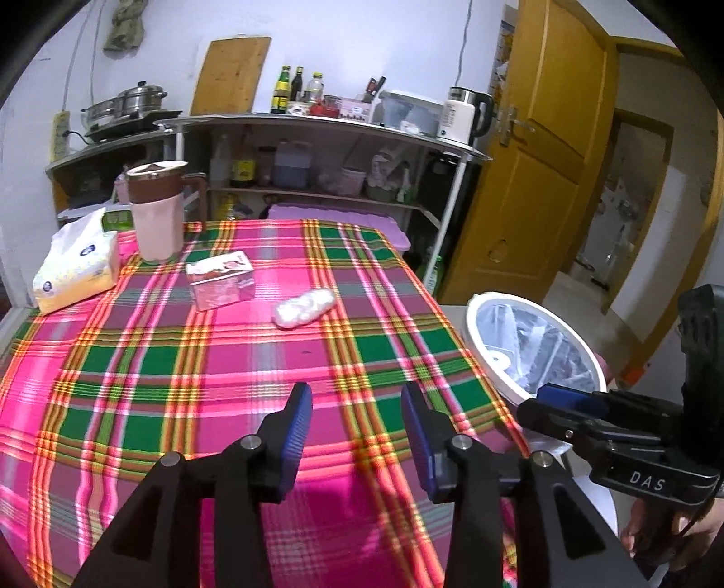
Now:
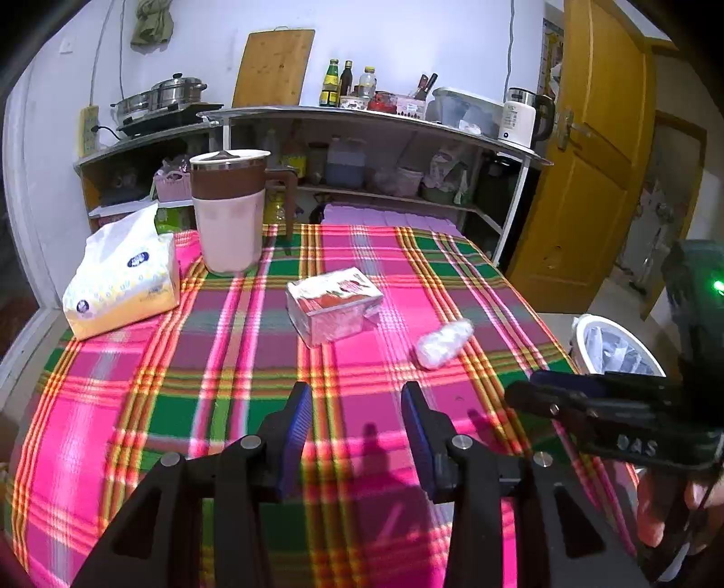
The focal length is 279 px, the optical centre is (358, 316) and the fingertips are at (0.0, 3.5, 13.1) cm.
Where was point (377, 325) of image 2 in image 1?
[254, 296]
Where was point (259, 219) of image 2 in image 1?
[179, 218]
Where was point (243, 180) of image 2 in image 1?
[165, 187]
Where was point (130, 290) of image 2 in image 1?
[81, 273]
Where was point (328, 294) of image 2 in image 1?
[213, 271]
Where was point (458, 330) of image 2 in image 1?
[313, 296]
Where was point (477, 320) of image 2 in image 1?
[352, 292]
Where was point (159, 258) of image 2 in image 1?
[102, 249]
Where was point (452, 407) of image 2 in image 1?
[297, 359]
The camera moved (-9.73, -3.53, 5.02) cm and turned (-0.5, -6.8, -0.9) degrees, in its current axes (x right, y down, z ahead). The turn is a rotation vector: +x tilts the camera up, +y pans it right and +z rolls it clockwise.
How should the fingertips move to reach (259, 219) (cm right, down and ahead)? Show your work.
Same point in image 1: (179, 218)
Lens distortion: too large to triangulate
Depth by eye ≈ 28.1 cm
Right of the camera ≈ -11.1 cm
Down from the camera ≈ -10.8 cm
Offset = (right, down, depth) − fingertips = (-11.1, -10.8, 28.1) − (0.0, 3.5, 13.1) = (-11.1, -14.3, 15.0) cm
Between the fingers? no
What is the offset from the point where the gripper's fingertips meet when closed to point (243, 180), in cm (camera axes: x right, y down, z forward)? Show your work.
Same point in image 1: (165, 187)
Lens distortion: too large to triangulate
Depth by eye ≈ 23.5 cm
Right of the camera ≈ -11.4 cm
Down from the camera ≈ -13.4 cm
Offset = (right, down, depth) − fingertips = (-11.4, -13.4, 23.5) − (0.0, 3.5, 13.1) = (-11.4, -16.9, 10.4) cm
Between the fingers? no
